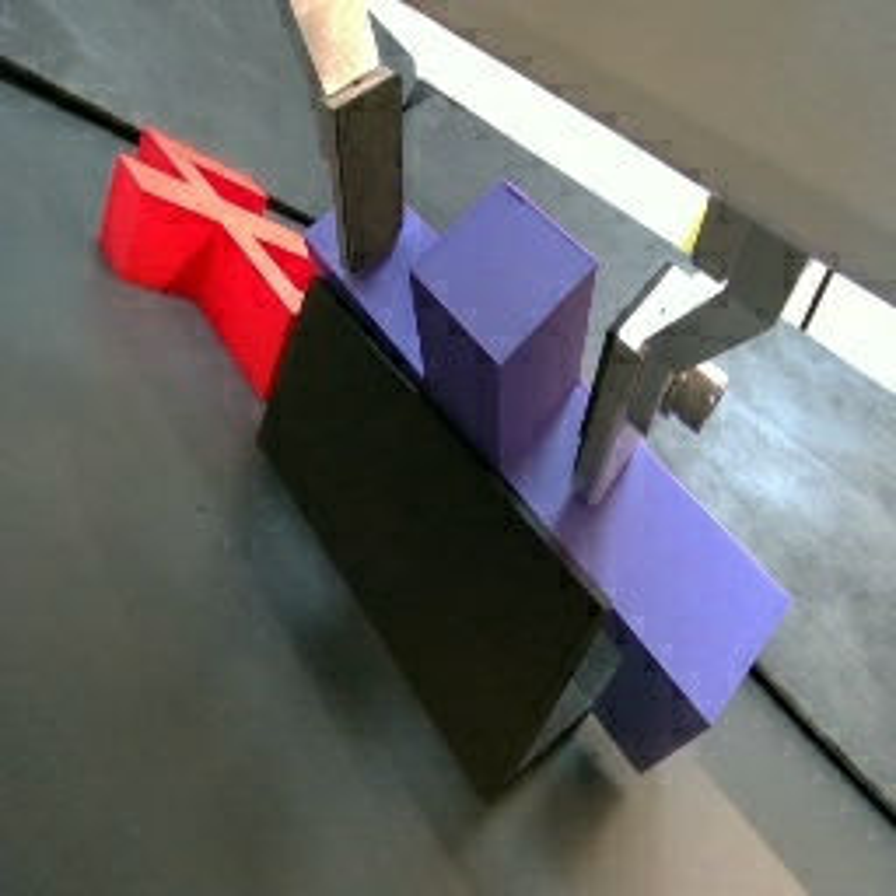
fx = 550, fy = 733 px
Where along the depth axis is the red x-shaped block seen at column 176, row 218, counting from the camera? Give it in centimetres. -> about 22.6 cm
